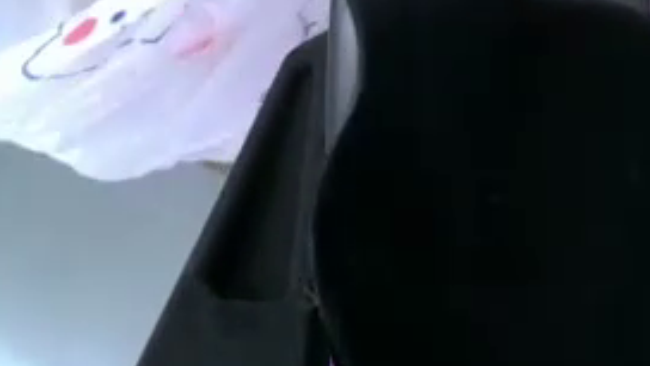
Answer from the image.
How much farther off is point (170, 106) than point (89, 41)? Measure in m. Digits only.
0.050
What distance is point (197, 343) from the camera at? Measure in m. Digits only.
0.084
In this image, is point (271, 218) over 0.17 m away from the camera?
no
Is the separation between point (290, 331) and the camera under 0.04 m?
no
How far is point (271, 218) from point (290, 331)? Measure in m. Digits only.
0.017
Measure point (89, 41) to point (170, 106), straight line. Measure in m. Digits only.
0.056
